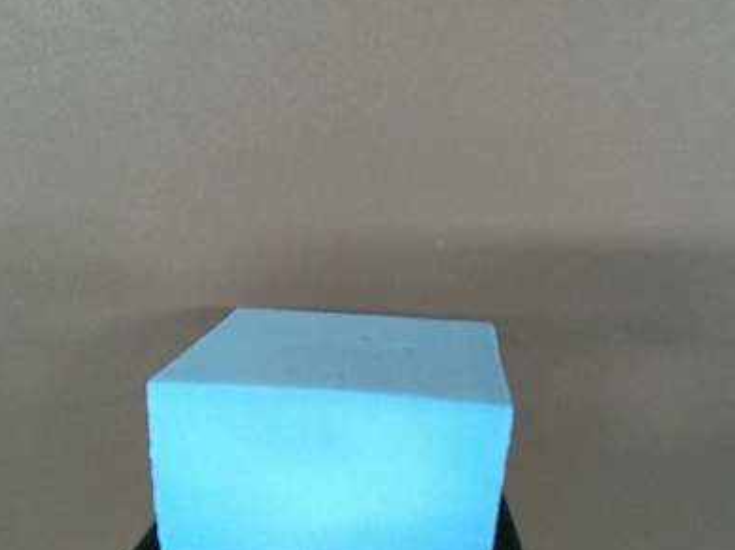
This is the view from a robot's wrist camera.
1. farther from camera: the spot at pixel 348,354 or the spot at pixel 531,205?
The spot at pixel 531,205.
2. Pick the farther one: the spot at pixel 97,524 or the spot at pixel 222,414.
The spot at pixel 97,524.
3. 28 centimetres: is the spot at pixel 598,526 farther than that from the camera? Yes or no?
No.
4. is the spot at pixel 4,358 further away than 9 centimetres from cam
Yes or no?
Yes.
5. Kindly provide the distance between the spot at pixel 692,299 and the spot at pixel 222,414.
Around 13.7 centimetres.
6. At what distance from the camera does the spot at pixel 692,299 appear?
Around 19.6 centimetres.
